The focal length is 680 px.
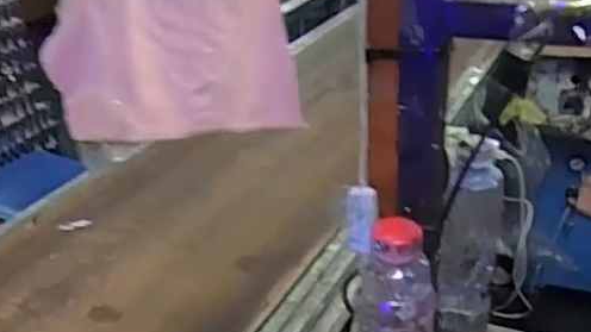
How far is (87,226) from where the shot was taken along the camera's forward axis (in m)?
1.046

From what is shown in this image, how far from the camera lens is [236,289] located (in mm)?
875

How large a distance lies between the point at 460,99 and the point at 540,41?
1.073 metres

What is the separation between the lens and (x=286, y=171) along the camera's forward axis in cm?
119.7

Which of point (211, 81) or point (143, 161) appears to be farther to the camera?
point (143, 161)

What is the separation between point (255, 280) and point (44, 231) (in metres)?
0.360

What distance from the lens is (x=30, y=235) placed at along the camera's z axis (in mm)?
1027

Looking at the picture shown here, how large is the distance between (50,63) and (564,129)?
1558 mm

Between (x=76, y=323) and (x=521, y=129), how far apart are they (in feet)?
4.100

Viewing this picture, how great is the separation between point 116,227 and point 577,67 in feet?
4.038

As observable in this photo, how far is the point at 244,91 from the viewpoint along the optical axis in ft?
1.441

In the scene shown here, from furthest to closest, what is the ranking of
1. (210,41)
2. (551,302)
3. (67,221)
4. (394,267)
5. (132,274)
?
1. (551,302)
2. (67,221)
3. (132,274)
4. (394,267)
5. (210,41)

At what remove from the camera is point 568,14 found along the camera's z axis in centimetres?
43.5

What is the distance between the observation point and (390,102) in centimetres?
52.8

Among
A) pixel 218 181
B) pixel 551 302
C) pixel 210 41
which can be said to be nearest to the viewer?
pixel 210 41

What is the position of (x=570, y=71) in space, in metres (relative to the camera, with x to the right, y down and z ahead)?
(0.696, -0.238, 1.717)

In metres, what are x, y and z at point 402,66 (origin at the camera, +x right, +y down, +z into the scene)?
(0.079, -0.074, 0.507)

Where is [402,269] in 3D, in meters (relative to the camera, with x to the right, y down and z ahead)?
(0.084, 0.082, 0.533)

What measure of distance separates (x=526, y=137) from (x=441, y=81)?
125.5cm

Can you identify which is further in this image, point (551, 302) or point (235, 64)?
point (551, 302)

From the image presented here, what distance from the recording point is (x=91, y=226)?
1.045 meters

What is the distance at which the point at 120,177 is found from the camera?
1190 mm
